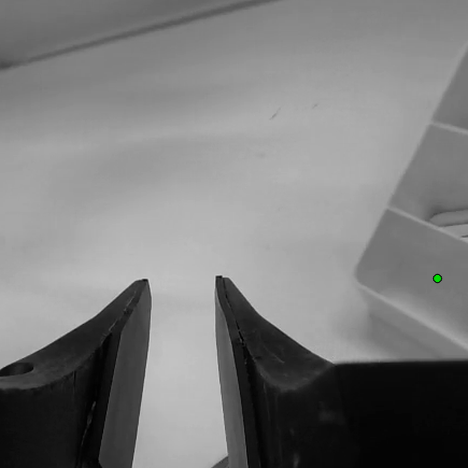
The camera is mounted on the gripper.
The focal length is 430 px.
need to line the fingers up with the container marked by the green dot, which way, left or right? Right.
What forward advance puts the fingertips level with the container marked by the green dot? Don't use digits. Seven centimetres.
